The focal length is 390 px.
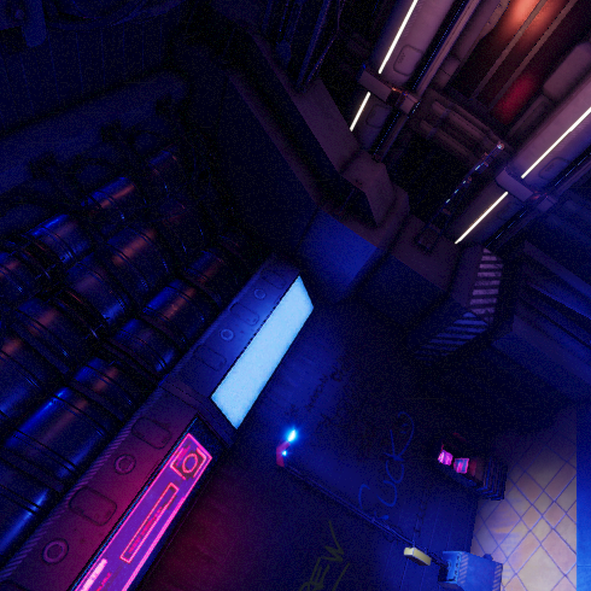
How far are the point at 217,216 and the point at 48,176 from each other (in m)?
4.09

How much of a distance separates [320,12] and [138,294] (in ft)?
22.2

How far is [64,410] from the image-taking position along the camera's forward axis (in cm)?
753

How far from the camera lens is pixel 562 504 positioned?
7798 mm

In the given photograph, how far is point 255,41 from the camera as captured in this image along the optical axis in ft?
28.5

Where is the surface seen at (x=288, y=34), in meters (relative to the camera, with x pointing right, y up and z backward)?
(-0.09, 5.45, -8.64)

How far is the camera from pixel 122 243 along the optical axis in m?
8.79

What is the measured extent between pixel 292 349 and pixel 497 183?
737 cm

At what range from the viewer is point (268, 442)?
9.34m

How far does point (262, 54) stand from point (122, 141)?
139 inches

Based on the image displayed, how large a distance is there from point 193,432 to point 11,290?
4124mm

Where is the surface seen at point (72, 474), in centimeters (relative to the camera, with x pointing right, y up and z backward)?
(-418, -342, -740)

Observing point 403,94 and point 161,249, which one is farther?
point 403,94

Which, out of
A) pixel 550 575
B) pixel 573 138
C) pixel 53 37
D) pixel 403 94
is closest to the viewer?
pixel 53 37

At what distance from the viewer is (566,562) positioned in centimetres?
694

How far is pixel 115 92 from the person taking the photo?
26.9 feet

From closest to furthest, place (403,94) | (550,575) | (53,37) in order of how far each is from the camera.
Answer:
(53,37), (550,575), (403,94)

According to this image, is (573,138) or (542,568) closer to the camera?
(542,568)

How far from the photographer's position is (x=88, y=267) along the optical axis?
8.21m

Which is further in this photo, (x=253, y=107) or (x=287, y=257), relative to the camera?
(x=287, y=257)

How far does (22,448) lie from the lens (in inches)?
275

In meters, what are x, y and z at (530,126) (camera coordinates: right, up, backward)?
(6.38, 4.55, -10.38)

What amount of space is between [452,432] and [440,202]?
7.53 m
